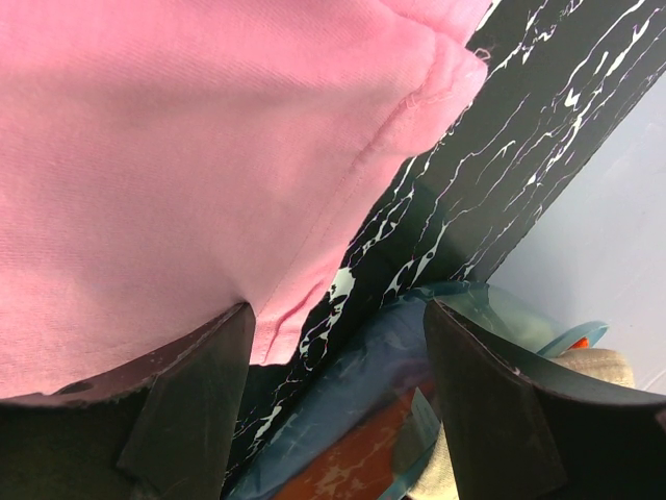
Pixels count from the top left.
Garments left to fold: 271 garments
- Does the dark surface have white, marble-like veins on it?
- Yes, it does.
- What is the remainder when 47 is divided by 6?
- The remainder is 5.
- which is nearer, the point at (395, 365) or the pink shirt at (157, 156)
Reply in plain English.
- Looks like the pink shirt.
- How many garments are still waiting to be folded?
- There are 271 garments left to fold.
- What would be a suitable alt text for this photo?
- A gripper reaches over pink fabric on a black surface with white veins, beside a see-through bluish item.
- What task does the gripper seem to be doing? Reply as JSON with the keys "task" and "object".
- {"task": "handling or folding cloth", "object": "pink fabric"}
